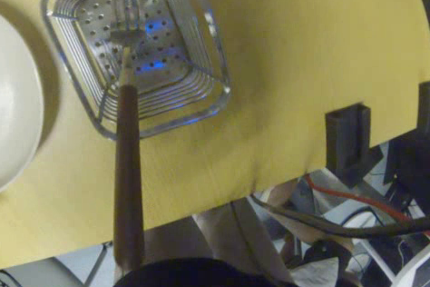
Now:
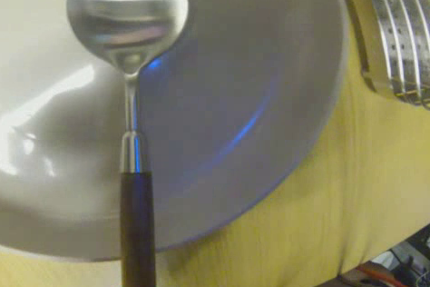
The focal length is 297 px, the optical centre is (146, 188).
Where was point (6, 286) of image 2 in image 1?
out of view
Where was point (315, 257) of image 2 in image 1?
[92, 201]
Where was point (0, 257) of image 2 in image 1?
out of view
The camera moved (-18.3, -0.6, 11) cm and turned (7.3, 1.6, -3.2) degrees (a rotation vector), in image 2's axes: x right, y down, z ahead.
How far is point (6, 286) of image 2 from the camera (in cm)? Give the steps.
In image 1: out of view, so can't triangulate
Depth by eye ~ 17.9 cm
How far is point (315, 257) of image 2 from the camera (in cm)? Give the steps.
In image 1: (92, 201)
Lens distortion: too large to triangulate
Depth by eye ~ 18.1 cm
